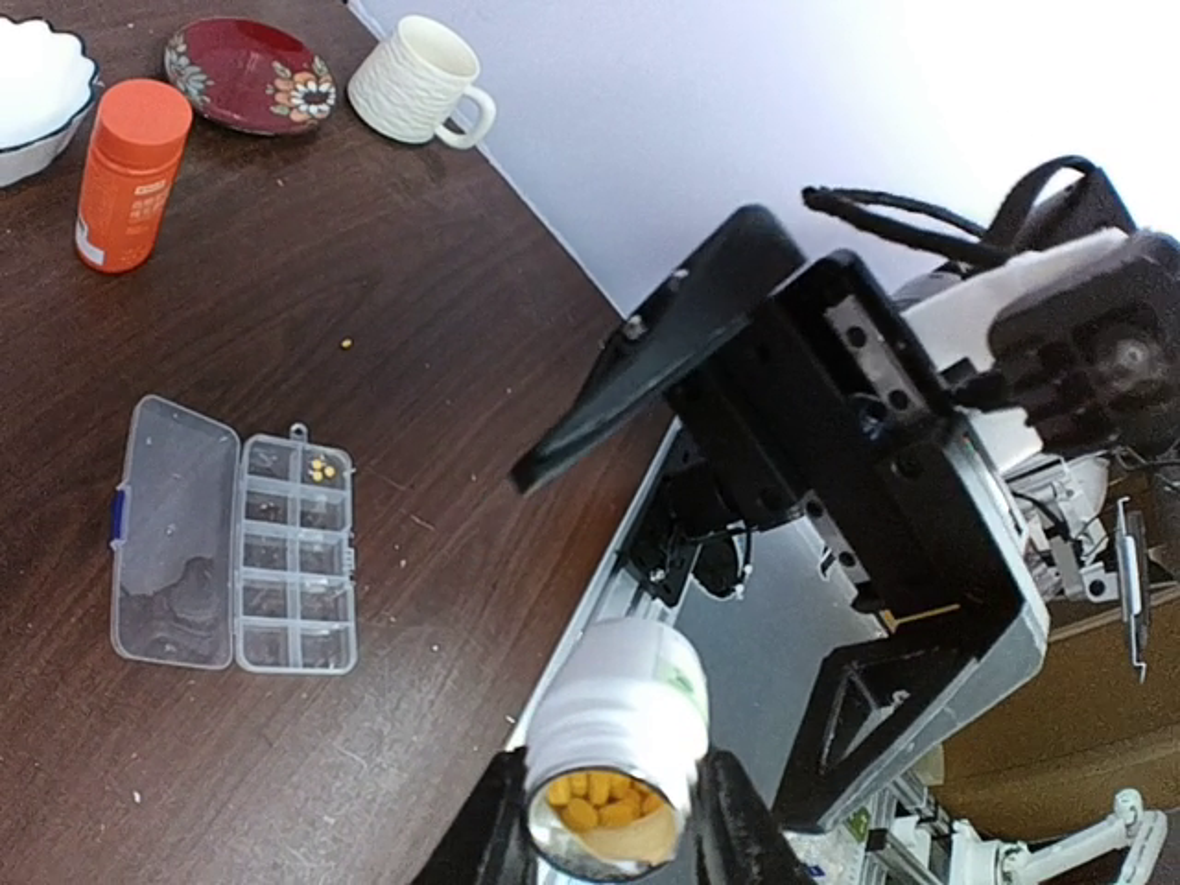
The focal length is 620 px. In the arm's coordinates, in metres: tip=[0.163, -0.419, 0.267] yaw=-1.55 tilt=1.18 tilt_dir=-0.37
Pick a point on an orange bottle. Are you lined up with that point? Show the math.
Orange bottle: pixel (144, 118)
Where the gripper would land if lowered vertically: (260, 779)
Error right in the picture ≈ -0.184 m
Error up in the picture ≈ 0.247 m
Picture right, in the arm's axes = (cos(yaw), sin(yaw)) = (cos(-1.55), sin(-1.55)) = (0.021, -1.000)
Picture up, in the arm's axes = (-sin(yaw), cos(yaw)) = (1.000, 0.021)
Move = error right × picture right + error up × picture up = -0.184 × (0.021, -1.000) + 0.247 × (1.000, 0.021) = (0.243, 0.189) m
Target = tip + move = (0.163, -0.419) + (0.243, 0.189) = (0.406, -0.230) m
Length of the move = √(0.243² + 0.189²) = 0.308 m
Lined up (within 0.02 m)? 0.308 ≥ 0.02, so no
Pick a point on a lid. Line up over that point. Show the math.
Lid: pixel (231, 535)
Where the gripper would land if lowered vertically: (260, 779)
Error right in the picture ≈ -0.045 m
Error up in the picture ≈ 0.116 m
Picture right, in the arm's axes = (cos(yaw), sin(yaw)) = (cos(-1.55), sin(-1.55)) = (0.021, -1.000)
Picture up, in the arm's axes = (-sin(yaw), cos(yaw)) = (1.000, 0.021)
Move = error right × picture right + error up × picture up = -0.045 × (0.021, -1.000) + 0.116 × (1.000, 0.021) = (0.115, 0.047) m
Target = tip + move = (0.163, -0.419) + (0.115, 0.047) = (0.278, -0.372) m
Length of the move = √(0.115² + 0.047²) = 0.124 m
Already lined up (within 0.02 m)? 0.124 ≥ 0.02, so no
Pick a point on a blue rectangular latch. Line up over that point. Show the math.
Blue rectangular latch: pixel (124, 489)
Where the gripper would land if lowered vertically: (260, 779)
Error right in the picture ≈ -0.105 m
Error up in the picture ≈ 0.106 m
Picture right, in the arm's axes = (cos(yaw), sin(yaw)) = (cos(-1.55), sin(-1.55)) = (0.021, -1.000)
Picture up, in the arm's axes = (-sin(yaw), cos(yaw)) = (1.000, 0.021)
Move = error right × picture right + error up × picture up = -0.105 × (0.021, -1.000) + 0.106 × (1.000, 0.021) = (0.104, 0.107) m
Target = tip + move = (0.163, -0.419) + (0.104, 0.107) = (0.267, -0.312) m
Length of the move = √(0.104² + 0.107²) = 0.149 m
Already lined up (within 0.02 m)? 0.149 ≥ 0.02, so no
